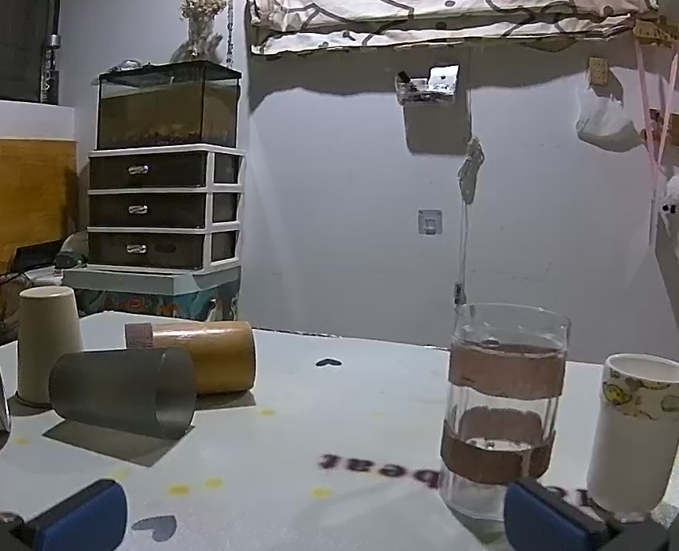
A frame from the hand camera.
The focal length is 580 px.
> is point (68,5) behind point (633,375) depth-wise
Yep.
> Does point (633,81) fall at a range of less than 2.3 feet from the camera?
Nope.
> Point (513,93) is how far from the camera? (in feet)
4.0 feet.
